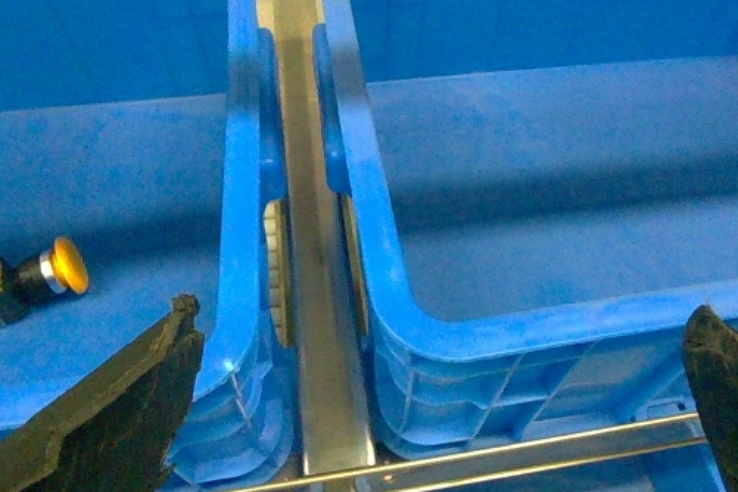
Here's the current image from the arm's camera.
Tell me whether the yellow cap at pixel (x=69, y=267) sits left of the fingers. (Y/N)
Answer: Y.
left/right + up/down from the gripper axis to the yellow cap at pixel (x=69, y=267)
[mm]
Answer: left by 207, down by 148
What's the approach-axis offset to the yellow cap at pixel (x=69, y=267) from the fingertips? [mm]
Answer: 213
